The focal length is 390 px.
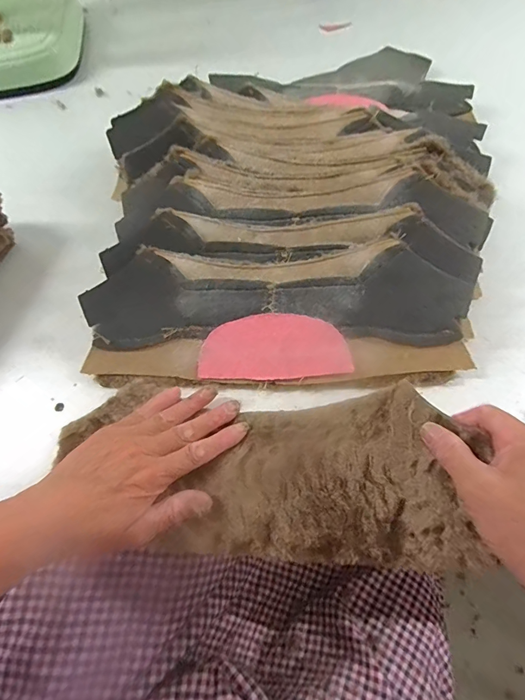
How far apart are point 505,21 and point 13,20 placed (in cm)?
79.1

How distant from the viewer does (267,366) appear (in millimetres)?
366

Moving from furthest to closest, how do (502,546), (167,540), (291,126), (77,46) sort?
(77,46), (291,126), (167,540), (502,546)

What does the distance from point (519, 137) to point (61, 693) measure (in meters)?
0.766

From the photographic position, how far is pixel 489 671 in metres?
0.796

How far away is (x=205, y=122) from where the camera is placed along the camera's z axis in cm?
44.4

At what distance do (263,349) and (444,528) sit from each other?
0.198 metres

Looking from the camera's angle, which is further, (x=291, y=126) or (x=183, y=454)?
(x=291, y=126)

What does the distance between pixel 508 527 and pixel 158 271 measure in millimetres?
325

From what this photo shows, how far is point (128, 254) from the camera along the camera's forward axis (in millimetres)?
367

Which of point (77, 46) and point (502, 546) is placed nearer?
point (502, 546)

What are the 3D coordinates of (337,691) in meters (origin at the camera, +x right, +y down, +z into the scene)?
(0.075, 0.340, 0.393)

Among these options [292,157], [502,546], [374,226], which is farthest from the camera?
[292,157]

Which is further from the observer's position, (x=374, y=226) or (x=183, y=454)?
(x=374, y=226)

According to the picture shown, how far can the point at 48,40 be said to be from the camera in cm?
59.7

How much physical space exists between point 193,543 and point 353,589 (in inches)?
10.73

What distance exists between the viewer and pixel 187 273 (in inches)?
14.30

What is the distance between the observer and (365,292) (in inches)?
13.86

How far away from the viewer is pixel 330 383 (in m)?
0.358

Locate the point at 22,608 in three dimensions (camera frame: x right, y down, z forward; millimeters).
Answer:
(-205, 221, 337)

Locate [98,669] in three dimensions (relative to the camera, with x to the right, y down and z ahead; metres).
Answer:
(-0.138, 0.268, 0.331)

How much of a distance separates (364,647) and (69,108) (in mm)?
817

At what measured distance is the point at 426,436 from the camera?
0.955ft
